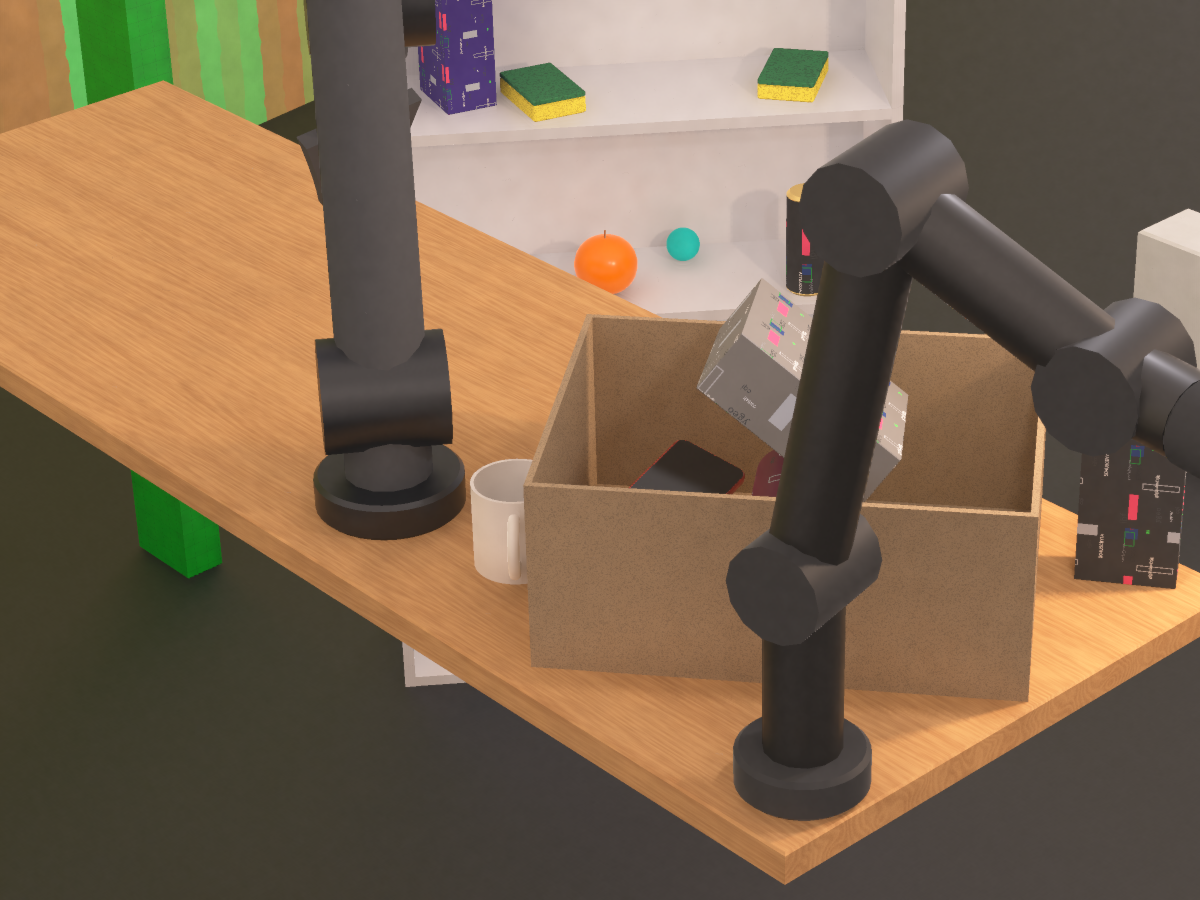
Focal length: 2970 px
**Question:** Camera distance of point (469, 500) (m)? Number only.
**Answer:** 2.65

**Question:** Camera distance of point (584, 543) (m)? Number only.
**Answer:** 2.35

**Question:** Camera distance of point (976, 783) (m)? Number only.
**Answer:** 3.68

**Question:** Camera distance of point (642, 276) (m)? Number only.
**Answer:** 3.76

**Question:** Camera distance of point (917, 656) (m)? Number only.
**Answer:** 2.35

**Question:** Camera distance of point (599, 594) (m)? Number only.
**Answer:** 2.37

**Question:** How far does the camera sit from point (646, 397) (m)? Number only.
**Answer:** 2.61

